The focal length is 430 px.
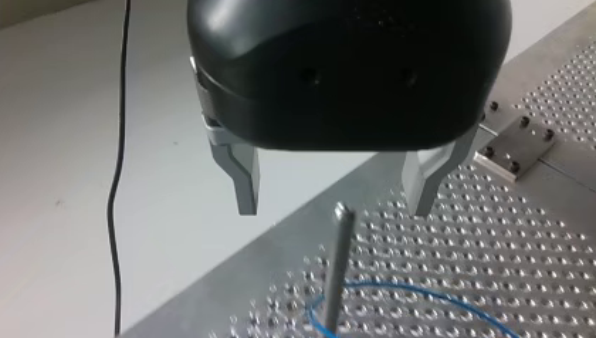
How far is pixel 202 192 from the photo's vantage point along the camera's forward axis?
0.439 meters

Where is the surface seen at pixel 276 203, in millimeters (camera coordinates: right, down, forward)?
(-22, 35, 430)

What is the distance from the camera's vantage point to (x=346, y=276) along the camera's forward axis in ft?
1.210

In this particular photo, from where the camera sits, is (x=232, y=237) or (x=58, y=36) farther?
(x=58, y=36)

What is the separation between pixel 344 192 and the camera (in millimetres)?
437

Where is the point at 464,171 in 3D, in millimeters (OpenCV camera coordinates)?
(178, 2, 461)

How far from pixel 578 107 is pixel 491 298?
326mm

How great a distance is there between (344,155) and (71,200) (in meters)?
0.284

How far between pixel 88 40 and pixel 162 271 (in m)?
0.427

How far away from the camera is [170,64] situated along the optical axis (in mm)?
604

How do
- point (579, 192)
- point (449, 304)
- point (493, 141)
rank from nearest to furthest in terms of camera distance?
point (449, 304) < point (579, 192) < point (493, 141)

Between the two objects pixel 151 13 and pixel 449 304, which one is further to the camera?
pixel 151 13

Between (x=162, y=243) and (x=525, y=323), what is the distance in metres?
0.315

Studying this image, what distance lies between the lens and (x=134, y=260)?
14.99 inches

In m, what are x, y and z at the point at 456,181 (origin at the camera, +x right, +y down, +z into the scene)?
(0.166, 0.013, 0.450)

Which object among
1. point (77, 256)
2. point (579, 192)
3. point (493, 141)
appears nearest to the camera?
point (77, 256)

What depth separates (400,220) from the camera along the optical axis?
411 millimetres

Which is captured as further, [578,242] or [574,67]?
[574,67]

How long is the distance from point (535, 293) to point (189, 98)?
432mm

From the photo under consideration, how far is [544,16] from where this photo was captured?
71.5cm

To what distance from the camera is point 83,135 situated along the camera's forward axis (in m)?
0.495

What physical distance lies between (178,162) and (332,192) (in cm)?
17.1

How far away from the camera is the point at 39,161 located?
0.465 m
